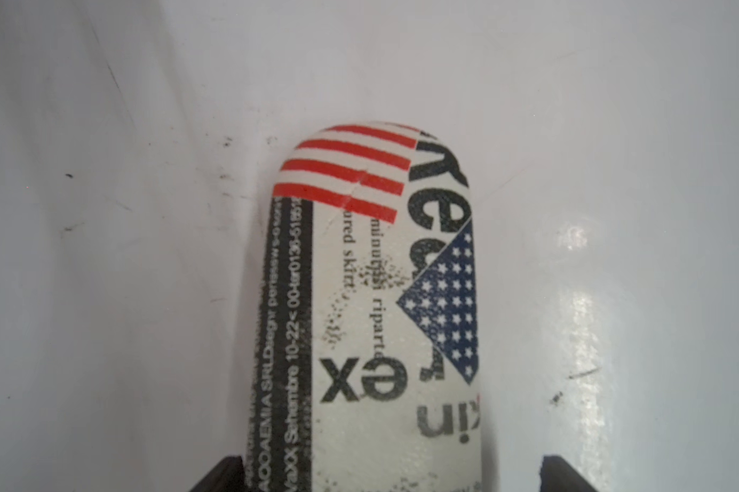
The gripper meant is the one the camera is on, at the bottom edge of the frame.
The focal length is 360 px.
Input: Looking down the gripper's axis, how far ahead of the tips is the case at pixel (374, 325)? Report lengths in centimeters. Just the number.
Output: 1.2
